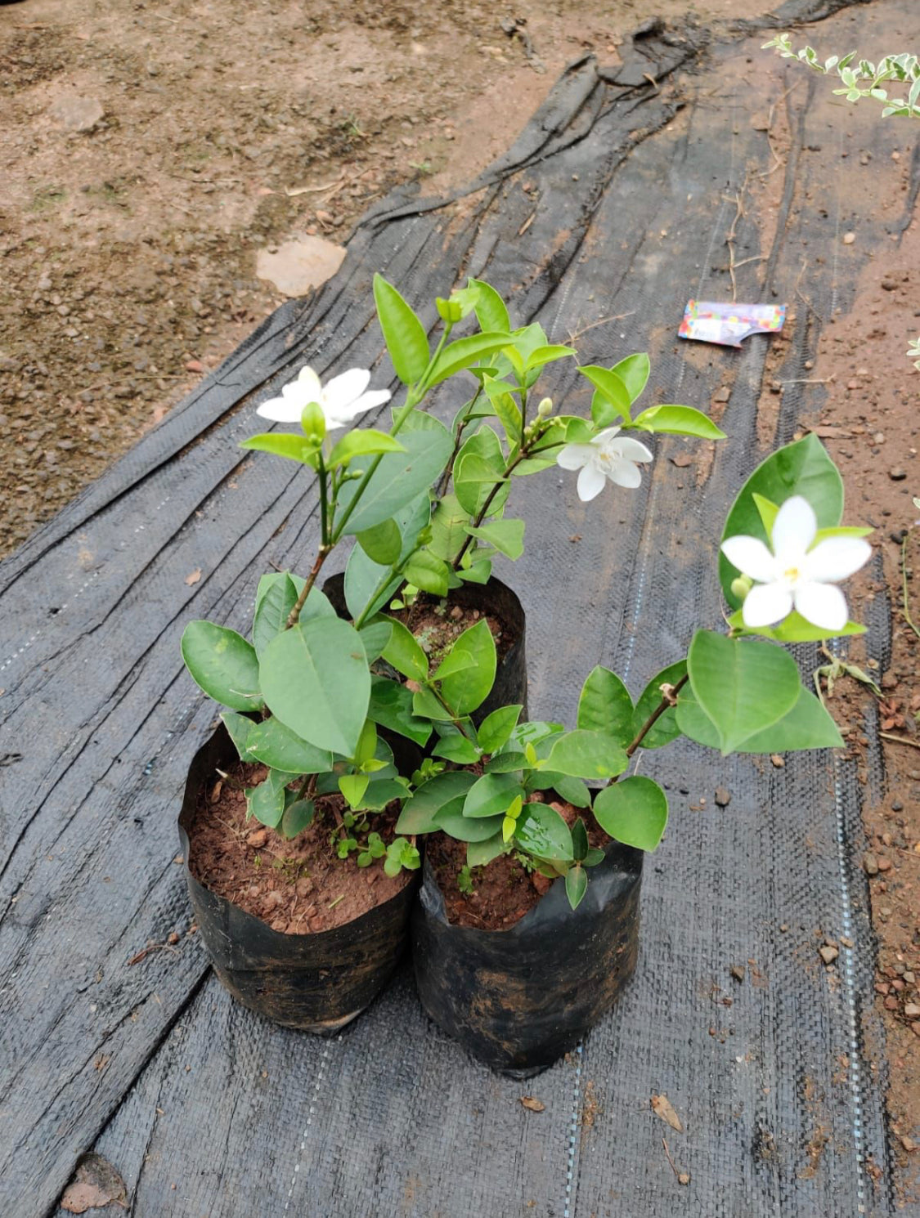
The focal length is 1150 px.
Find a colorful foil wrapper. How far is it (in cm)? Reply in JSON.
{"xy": [729, 322], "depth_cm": 109.1}
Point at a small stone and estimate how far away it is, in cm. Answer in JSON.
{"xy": [300, 265], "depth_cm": 116.9}
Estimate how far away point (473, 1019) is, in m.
0.625
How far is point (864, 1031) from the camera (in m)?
0.669
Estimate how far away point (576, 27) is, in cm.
155.3
